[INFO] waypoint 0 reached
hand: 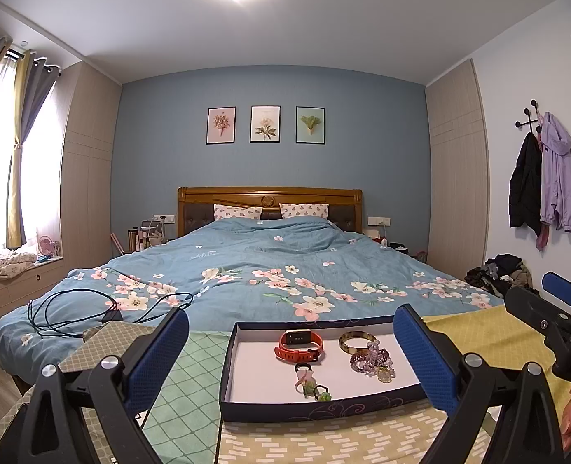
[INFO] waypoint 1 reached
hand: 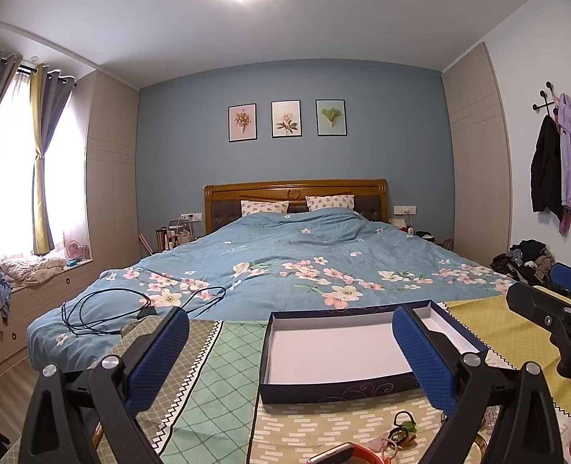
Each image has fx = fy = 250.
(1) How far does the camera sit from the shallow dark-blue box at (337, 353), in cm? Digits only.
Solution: 33.2
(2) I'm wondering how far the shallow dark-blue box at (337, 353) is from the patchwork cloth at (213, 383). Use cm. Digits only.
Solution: 17.8
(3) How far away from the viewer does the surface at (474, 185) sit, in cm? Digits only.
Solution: 197.1
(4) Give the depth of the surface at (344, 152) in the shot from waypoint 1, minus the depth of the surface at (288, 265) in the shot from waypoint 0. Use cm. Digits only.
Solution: 130.4
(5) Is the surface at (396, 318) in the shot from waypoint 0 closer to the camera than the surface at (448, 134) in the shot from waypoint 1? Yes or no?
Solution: Yes
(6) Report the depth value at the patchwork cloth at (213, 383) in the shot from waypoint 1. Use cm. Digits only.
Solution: 27.2
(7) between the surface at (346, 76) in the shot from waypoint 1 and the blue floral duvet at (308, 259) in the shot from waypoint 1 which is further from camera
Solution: surface at (346, 76) in the shot from waypoint 1
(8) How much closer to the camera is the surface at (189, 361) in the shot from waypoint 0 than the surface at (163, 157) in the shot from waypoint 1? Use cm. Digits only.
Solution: 224.7
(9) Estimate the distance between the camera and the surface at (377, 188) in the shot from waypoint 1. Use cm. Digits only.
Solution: 235.4
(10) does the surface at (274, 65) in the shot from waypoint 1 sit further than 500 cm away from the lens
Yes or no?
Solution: No
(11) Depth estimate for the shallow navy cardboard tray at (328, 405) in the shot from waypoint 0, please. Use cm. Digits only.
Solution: 20.9
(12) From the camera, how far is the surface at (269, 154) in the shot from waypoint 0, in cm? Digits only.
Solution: 242.8
